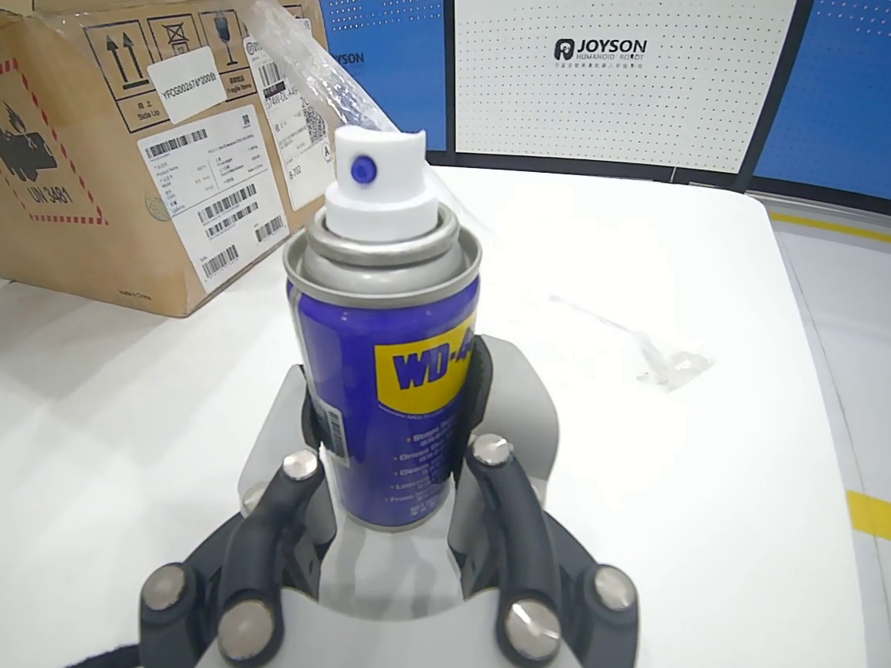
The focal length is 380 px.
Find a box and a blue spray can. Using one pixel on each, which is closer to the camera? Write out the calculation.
Box: pixel (105, 135), depth: about 18.6 cm
Blue spray can: pixel (384, 267), depth: about 7.9 cm
Depths: 7.9 < 18.6
Answer: blue spray can
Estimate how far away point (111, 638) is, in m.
0.117
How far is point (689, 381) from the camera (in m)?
0.156
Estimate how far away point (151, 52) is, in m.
0.194
